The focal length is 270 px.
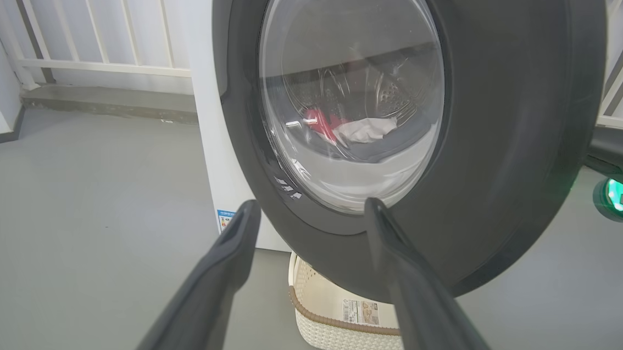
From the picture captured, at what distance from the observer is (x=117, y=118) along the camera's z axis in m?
1.33

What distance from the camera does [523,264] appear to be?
28.34 inches

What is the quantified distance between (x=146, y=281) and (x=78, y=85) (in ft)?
4.56

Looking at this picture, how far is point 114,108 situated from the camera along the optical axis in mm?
1293

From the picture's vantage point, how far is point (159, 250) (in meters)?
0.70

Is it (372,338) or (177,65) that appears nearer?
(372,338)

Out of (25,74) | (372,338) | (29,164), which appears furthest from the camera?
(25,74)

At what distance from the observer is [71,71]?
134.0cm

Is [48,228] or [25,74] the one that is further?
[25,74]

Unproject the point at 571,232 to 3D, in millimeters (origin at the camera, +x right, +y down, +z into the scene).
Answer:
(832, 186, 835)

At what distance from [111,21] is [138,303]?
1.18m

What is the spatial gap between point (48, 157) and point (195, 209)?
29.30 inches

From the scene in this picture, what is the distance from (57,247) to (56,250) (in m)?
0.01

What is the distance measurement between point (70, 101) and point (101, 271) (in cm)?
113.9

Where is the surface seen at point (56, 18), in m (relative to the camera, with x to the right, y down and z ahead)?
(-1.126, -0.689, 1.082)

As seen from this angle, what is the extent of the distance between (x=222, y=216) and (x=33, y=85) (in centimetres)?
147.0

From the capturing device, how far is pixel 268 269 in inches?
26.34

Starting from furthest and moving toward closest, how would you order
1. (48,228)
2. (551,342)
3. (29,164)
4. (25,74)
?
(25,74) > (29,164) > (48,228) > (551,342)

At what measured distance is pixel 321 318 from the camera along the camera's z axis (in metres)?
0.42

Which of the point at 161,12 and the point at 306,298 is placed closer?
the point at 306,298

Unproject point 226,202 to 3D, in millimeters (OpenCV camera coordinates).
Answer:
(-196, 64, 621)

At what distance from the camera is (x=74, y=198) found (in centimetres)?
84.3

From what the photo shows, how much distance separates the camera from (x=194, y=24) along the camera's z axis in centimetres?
41.7
